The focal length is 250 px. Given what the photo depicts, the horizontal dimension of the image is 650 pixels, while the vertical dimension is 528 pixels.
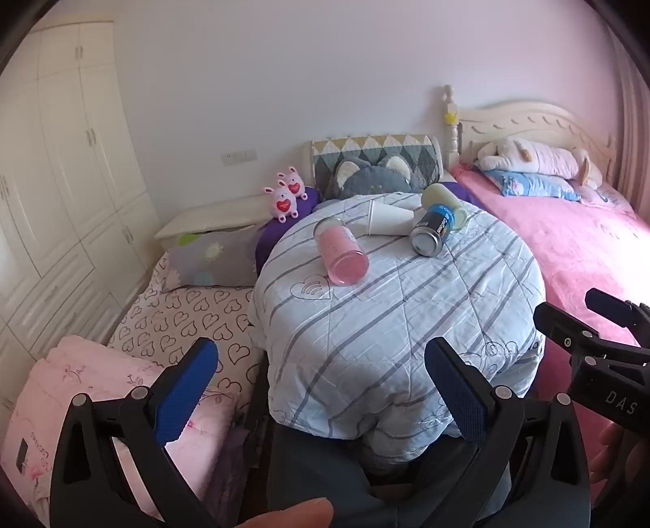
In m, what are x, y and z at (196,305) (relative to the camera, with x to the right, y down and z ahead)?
(-0.595, 0.184, 1.094)

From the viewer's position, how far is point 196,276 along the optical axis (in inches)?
46.86

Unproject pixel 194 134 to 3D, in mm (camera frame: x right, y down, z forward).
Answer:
(-867, -919, 1401)

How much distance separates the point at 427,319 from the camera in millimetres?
321

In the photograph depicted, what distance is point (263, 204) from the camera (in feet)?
4.901

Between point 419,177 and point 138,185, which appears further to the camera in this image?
point 138,185

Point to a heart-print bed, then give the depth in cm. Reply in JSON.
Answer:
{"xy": [183, 317], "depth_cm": 103.9}

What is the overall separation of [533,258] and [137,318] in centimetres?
160.9

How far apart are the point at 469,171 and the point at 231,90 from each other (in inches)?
60.15

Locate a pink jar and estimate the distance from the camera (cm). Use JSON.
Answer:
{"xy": [343, 255], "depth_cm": 37.8}

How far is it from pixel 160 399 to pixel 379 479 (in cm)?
57.2

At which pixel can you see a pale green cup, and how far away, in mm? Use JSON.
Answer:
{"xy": [444, 199], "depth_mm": 485}

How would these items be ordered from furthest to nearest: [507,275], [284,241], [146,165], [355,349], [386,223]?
[146,165], [284,241], [386,223], [507,275], [355,349]

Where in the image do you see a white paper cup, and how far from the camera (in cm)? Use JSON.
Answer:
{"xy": [387, 219], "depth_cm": 48.0}

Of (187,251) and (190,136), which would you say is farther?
(190,136)

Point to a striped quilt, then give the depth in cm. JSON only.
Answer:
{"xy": [386, 325], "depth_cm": 32.7}

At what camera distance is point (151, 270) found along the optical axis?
177.7 centimetres

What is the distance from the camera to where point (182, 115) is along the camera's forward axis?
4.301 feet

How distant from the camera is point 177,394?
7.0 centimetres

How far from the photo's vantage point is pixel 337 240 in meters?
0.402

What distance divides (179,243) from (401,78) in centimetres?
159.9

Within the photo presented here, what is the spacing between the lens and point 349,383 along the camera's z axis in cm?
30.5
